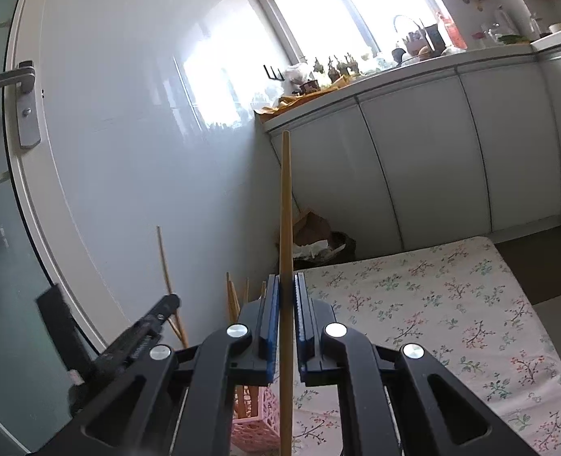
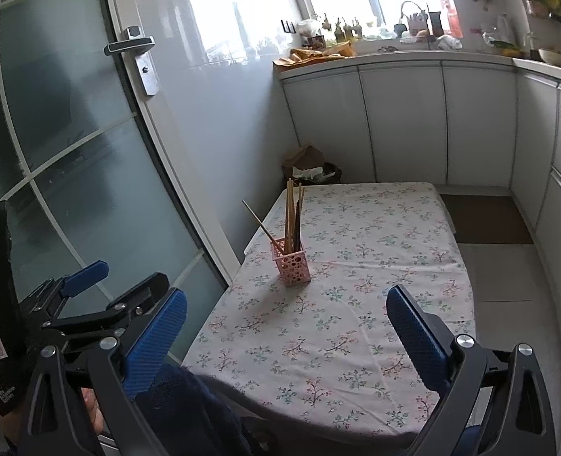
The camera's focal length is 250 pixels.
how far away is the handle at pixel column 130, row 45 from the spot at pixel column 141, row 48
Around 4.9 centimeters, point to point.

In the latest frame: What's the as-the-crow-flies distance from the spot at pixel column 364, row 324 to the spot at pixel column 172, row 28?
Just about 94.5 centimeters.

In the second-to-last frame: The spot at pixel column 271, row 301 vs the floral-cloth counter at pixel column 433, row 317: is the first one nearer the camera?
yes

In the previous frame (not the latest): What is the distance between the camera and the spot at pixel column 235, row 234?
Close to 75.4 centimeters.

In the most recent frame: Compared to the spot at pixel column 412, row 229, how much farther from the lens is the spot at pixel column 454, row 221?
by 36.8 centimeters

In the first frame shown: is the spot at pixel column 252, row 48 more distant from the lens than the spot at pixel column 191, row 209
yes

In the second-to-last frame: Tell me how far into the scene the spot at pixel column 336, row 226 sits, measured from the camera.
Around 103.5 centimeters.

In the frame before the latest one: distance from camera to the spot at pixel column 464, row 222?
Maybe 76.9 centimeters.

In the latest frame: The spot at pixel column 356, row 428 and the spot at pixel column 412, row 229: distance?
Estimated: 52.2 centimeters.

